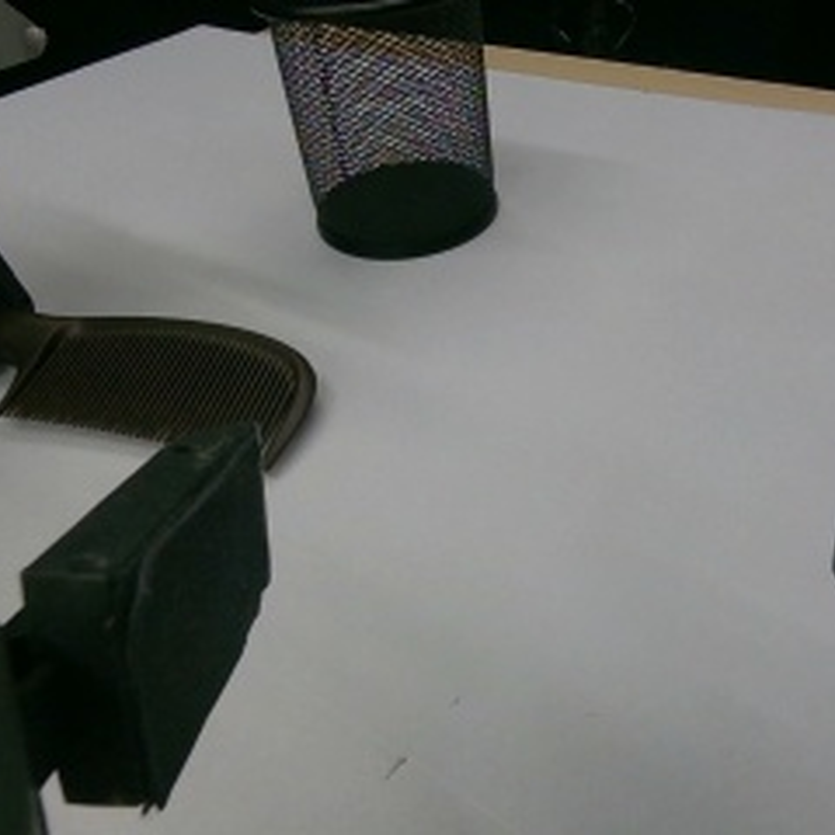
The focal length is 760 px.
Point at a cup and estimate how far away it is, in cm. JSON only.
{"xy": [391, 120], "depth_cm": 28.1}
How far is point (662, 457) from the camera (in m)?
0.224
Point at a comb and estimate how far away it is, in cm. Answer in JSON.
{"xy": [168, 374], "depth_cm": 26.1}
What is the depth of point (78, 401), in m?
0.256
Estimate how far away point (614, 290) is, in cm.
28.9
